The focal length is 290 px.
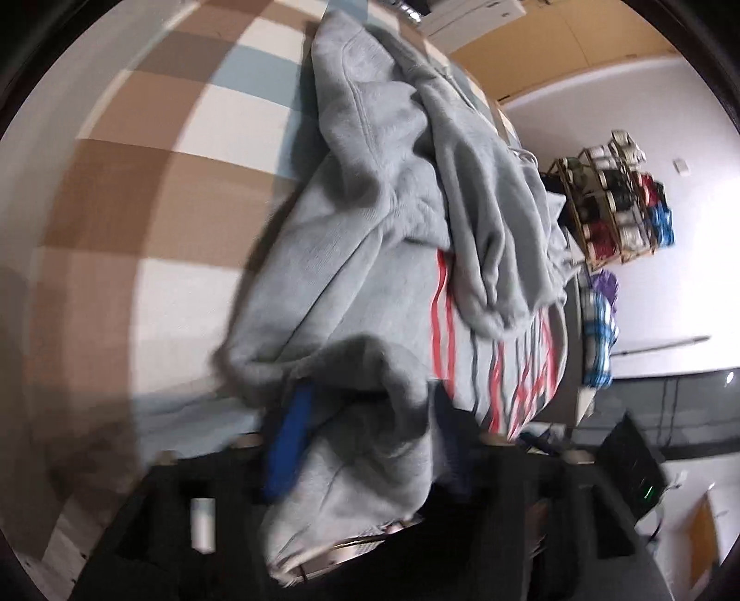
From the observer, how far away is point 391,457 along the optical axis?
0.096 meters

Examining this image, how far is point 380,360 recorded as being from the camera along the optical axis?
0.101 meters

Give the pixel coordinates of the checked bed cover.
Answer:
(162, 185)

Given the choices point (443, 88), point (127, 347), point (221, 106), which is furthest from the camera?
point (443, 88)

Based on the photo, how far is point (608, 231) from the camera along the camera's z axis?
1029mm

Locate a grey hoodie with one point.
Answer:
(370,259)

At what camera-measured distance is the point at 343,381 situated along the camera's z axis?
0.109 m

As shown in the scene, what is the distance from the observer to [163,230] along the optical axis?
100mm

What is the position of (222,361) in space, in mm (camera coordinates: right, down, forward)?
(-69, 20, 117)

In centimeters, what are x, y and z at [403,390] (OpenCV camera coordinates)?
(1.0, 2.5, 9.4)

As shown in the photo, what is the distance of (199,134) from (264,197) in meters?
0.056

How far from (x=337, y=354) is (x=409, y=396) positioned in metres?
0.033

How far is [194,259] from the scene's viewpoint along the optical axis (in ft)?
0.361

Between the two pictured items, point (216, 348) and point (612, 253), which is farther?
point (612, 253)

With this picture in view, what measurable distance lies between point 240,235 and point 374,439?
11.2cm

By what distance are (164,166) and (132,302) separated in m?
0.069

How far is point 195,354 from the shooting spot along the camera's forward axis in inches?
4.27

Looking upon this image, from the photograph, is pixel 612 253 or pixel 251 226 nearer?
pixel 251 226

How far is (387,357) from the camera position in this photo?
99 millimetres
